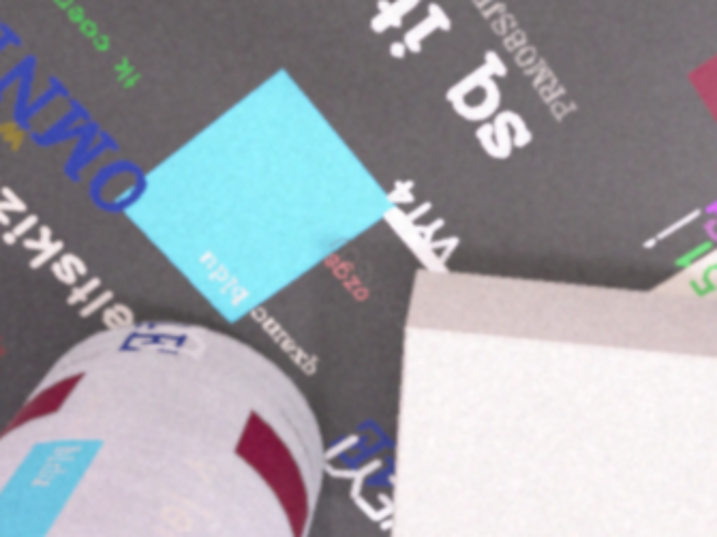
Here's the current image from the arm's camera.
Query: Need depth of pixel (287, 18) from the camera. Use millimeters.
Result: 202 mm
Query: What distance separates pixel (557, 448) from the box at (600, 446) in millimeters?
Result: 9 mm
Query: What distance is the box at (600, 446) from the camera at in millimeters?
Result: 200 mm
